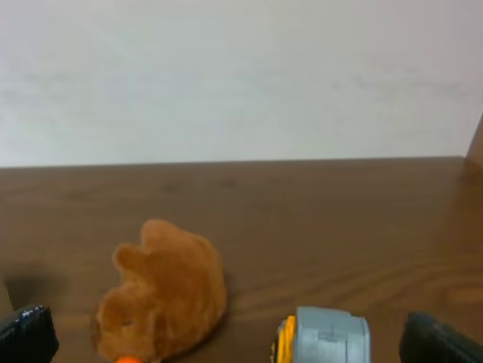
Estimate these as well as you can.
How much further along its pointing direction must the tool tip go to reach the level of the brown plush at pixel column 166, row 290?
0.141 meters
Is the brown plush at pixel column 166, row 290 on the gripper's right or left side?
Left
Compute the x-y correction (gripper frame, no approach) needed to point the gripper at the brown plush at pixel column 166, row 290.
0.041 meters left and 0.095 meters down
